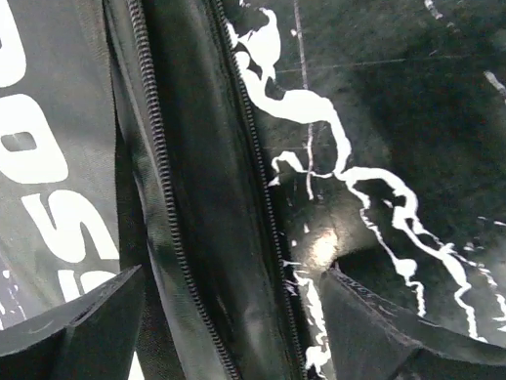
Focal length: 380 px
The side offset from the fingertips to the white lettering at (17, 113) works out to 4 inches to the left.
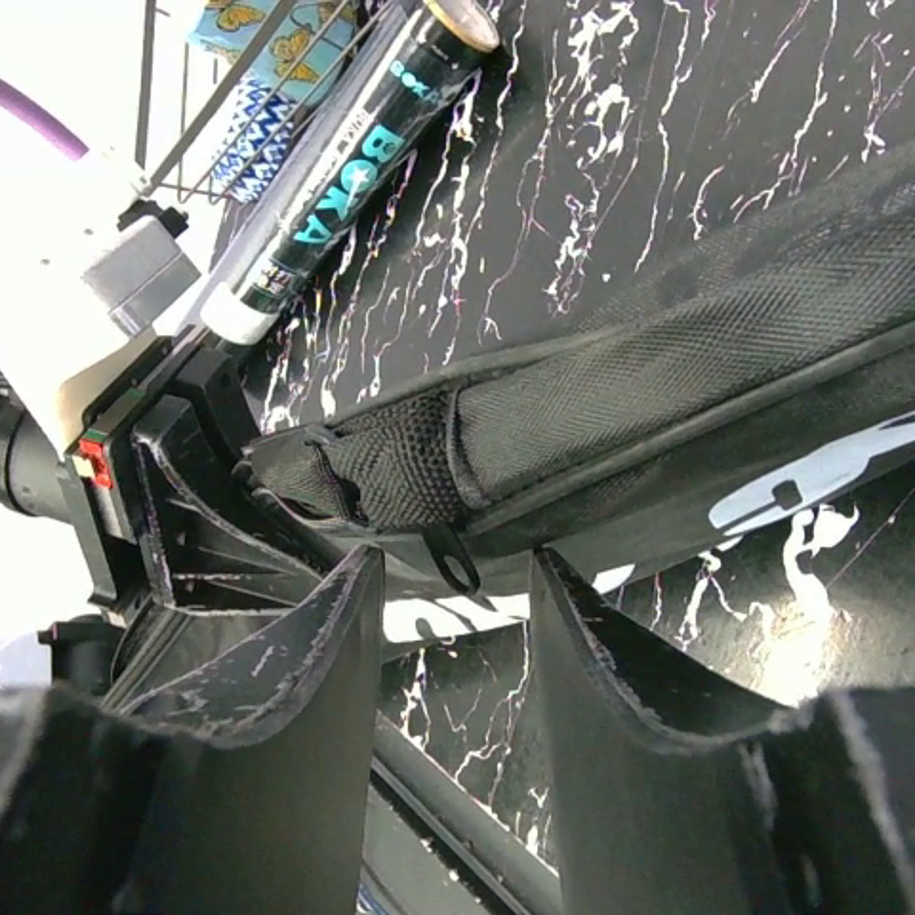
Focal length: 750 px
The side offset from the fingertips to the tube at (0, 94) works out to 5 inches to the left.
